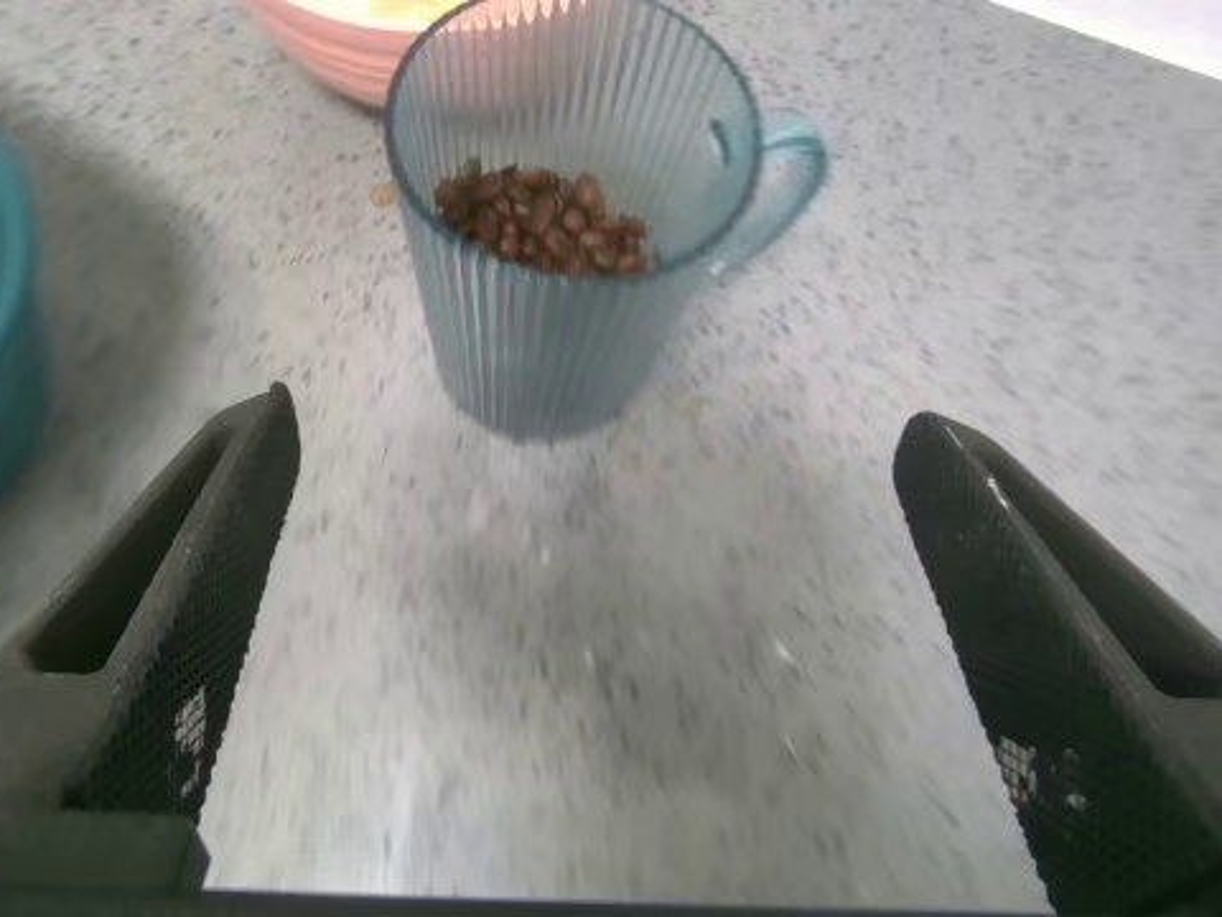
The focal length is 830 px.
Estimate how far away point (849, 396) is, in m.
0.29
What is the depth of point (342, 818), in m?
0.23
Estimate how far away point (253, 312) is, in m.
0.28
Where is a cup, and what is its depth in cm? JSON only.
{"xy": [574, 87], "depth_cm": 22.0}
